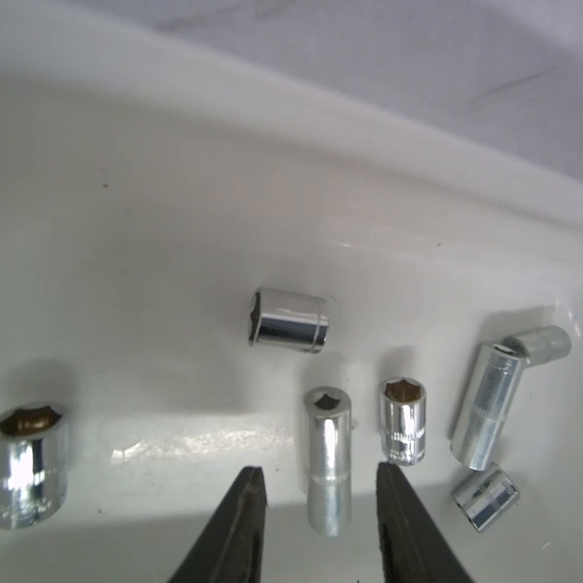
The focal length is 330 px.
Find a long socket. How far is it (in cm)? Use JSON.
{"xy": [328, 443], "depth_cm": 11.4}
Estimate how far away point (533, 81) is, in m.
0.11
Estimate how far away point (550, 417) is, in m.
0.16
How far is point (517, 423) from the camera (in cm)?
15.5
